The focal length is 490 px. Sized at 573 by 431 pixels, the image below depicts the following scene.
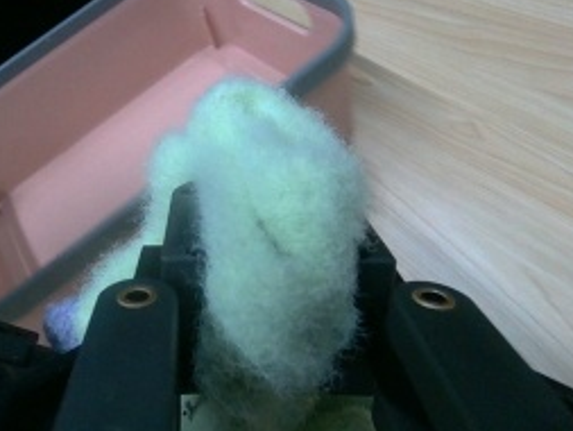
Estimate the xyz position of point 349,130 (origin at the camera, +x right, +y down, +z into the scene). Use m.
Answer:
(0.039, -0.055, 0.324)

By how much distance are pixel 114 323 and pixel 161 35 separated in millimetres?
365

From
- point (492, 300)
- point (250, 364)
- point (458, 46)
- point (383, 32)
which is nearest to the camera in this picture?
point (250, 364)

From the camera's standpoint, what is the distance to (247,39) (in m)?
0.382

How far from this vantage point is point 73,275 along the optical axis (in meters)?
0.223

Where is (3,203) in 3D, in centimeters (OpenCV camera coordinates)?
(-22.6, -1.0, 36.4)

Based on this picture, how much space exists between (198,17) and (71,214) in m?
0.189

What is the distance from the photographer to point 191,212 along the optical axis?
0.295 ft

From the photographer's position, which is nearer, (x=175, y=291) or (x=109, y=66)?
(x=175, y=291)

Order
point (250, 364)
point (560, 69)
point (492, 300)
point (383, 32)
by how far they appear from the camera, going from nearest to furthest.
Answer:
point (250, 364) < point (492, 300) < point (560, 69) < point (383, 32)

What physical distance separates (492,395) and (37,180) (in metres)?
0.389

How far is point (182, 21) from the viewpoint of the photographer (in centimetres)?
38.9

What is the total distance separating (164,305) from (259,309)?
0.56 inches

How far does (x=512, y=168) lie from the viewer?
29.8cm

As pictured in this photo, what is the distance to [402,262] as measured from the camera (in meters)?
0.279

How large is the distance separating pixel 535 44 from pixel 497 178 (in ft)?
0.368

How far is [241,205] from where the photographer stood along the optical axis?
0.264ft

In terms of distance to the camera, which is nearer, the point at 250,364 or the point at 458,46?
the point at 250,364

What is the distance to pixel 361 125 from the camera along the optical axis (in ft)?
1.108

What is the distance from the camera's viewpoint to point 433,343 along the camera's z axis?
0.065 meters

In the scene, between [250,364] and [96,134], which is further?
[96,134]

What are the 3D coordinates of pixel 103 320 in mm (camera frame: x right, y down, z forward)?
(-25, 14, 64)
